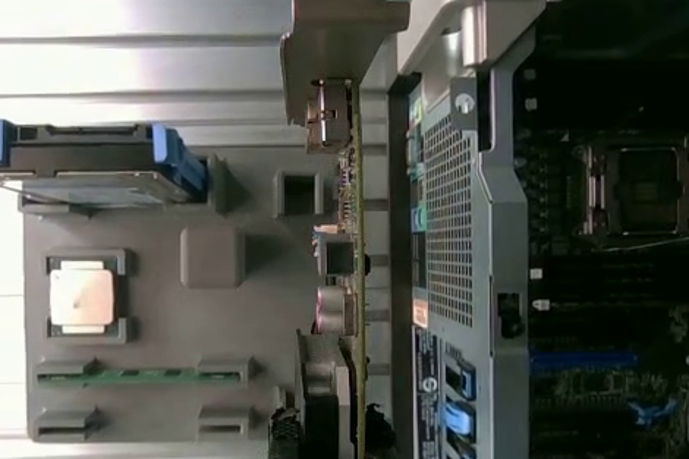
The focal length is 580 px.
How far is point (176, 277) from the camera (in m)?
0.409
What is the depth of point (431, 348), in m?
0.406
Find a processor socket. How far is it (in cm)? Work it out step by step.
Location: (644, 184)
Edges: (643, 138), (643, 244)
Size in pixels = 244 - 138 = 106 px
Physical size ≈ 7.4 cm
Depth = focal length × physical size / size in pixels = 580 × 7.4 / 106 = 40.5 cm
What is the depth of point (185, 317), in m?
0.412
